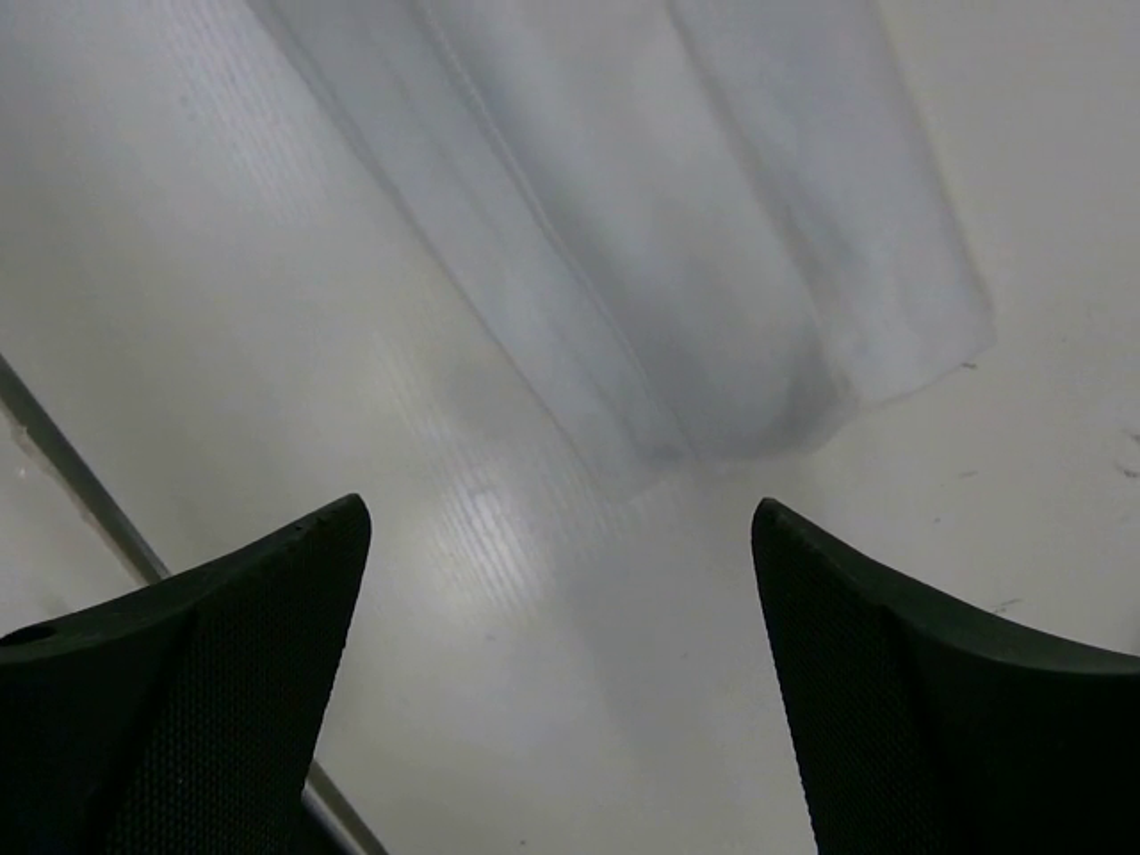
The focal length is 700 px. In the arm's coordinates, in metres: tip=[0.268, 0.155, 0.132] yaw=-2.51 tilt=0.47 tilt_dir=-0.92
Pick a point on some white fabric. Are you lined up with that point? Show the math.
White fabric: pixel (679, 200)
Going straight down, the gripper lands at: (576, 346)
Offset right in the picture ≈ 0.035 m
Offset up in the picture ≈ 0.053 m
Picture right, in the arm's axes = (cos(yaw), sin(yaw)) = (cos(-2.51), sin(-2.51)) = (-0.807, -0.590)
Picture up, in the arm's axes = (-sin(yaw), cos(yaw)) = (0.590, -0.807)
Move = offset right × picture right + offset up × picture up = 0.035 × (-0.807, -0.590) + 0.053 × (0.590, -0.807) = (0.003, -0.063) m
New position = tip + move = (0.268, 0.155) + (0.003, -0.063) = (0.271, 0.092) m
Distance to move = √(0.003² + (-0.063)²) = 0.063 m
Lined up (within 0.02 m)? 0.063 ≥ 0.02, so no
